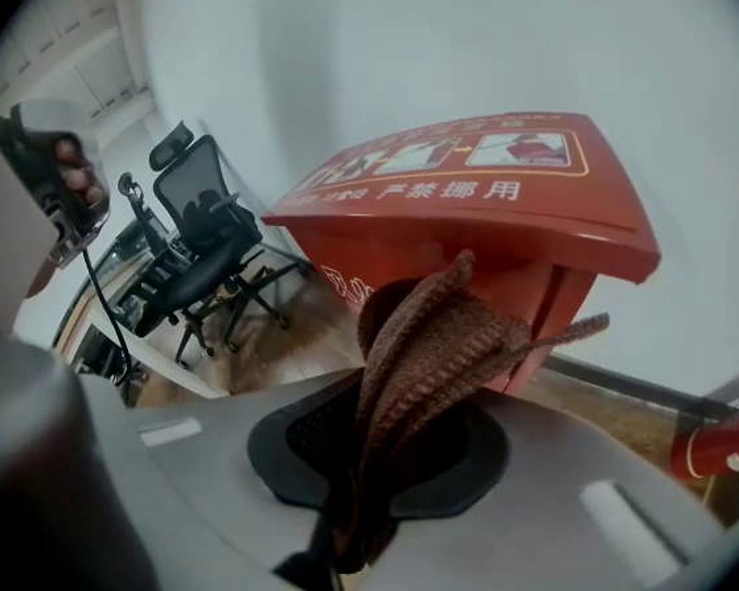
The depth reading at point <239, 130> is 515 mm.
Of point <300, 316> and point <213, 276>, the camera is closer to point <213, 276>.
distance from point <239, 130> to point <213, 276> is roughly 553 mm
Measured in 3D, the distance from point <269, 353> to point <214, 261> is 450 mm.
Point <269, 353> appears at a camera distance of 833 mm.
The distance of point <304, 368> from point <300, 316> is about 271 mm.
